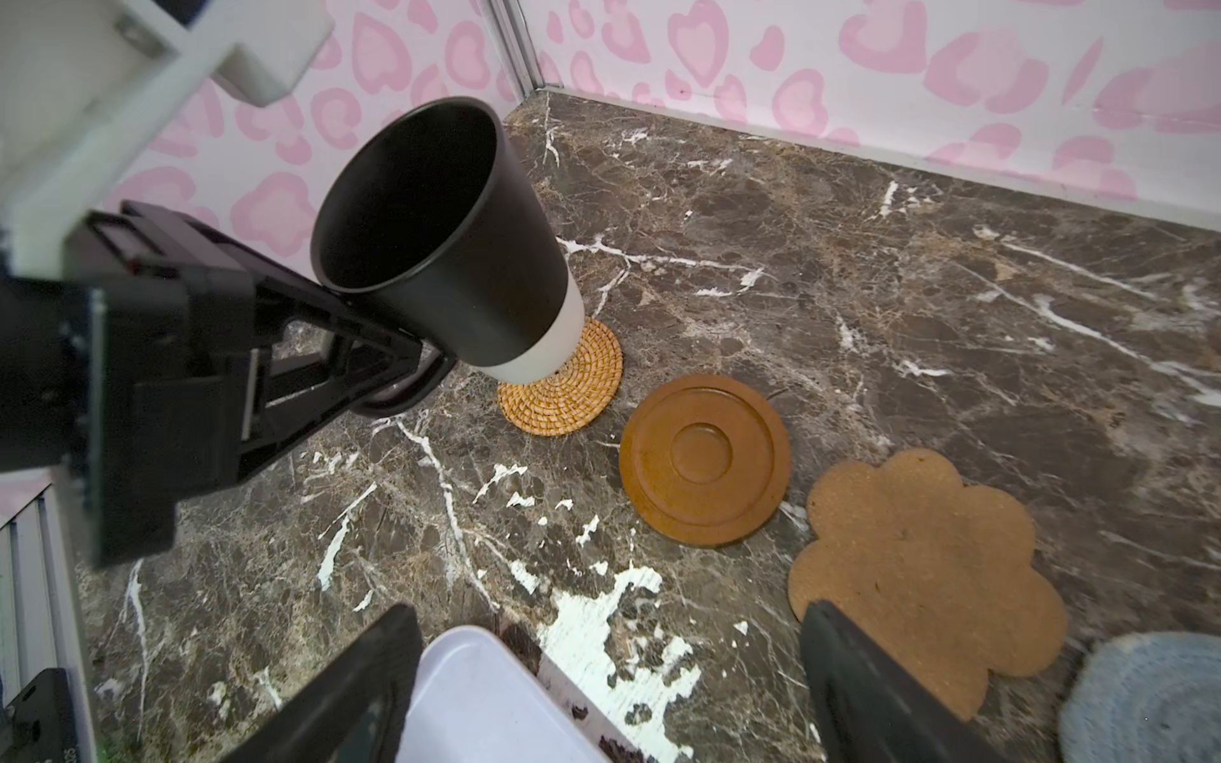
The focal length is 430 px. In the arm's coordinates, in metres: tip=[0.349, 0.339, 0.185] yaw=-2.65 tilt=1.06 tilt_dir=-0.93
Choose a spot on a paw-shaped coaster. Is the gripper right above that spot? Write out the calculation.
Paw-shaped coaster: pixel (924, 574)
Spot straight below the gripper: (686, 654)
Error right in the image ~ 0.127 m
Error up in the image ~ 0.031 m
Image right, in the arm's axes = (cos(yaw), sin(yaw)) = (cos(-2.65), sin(-2.65)) = (-0.882, -0.472)
Image up, in the arm's axes = (-sin(yaw), cos(yaw)) = (0.472, -0.882)
Move = error right * image right + error up * image up = 0.127 * (-0.882, -0.472) + 0.031 * (0.472, -0.882) = (-0.097, -0.087) m
New position = tip + move = (0.349, 0.339) + (-0.097, -0.087) = (0.252, 0.252) m
Distance to move = sqrt((-0.097)**2 + (-0.087)**2) = 0.130 m
Lined up (within 0.02 m)? 0.130 >= 0.02, so no
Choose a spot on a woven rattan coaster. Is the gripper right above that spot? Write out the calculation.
Woven rattan coaster: pixel (568, 390)
Spot straight below the gripper: (686, 654)
Error right in the image ~ -0.073 m
Error up in the image ~ 0.168 m
Image right, in the arm's axes = (cos(yaw), sin(yaw)) = (cos(-2.65), sin(-2.65)) = (-0.882, -0.472)
Image up, in the arm's axes = (-sin(yaw), cos(yaw)) = (0.472, -0.882)
Move = error right * image right + error up * image up = -0.073 * (-0.882, -0.472) + 0.168 * (0.472, -0.882) = (0.144, -0.114) m
New position = tip + move = (0.349, 0.339) + (0.144, -0.114) = (0.493, 0.225) m
Distance to move = sqrt(0.144**2 + (-0.114)**2) = 0.184 m
Lined up (within 0.02 m)? 0.184 >= 0.02, so no
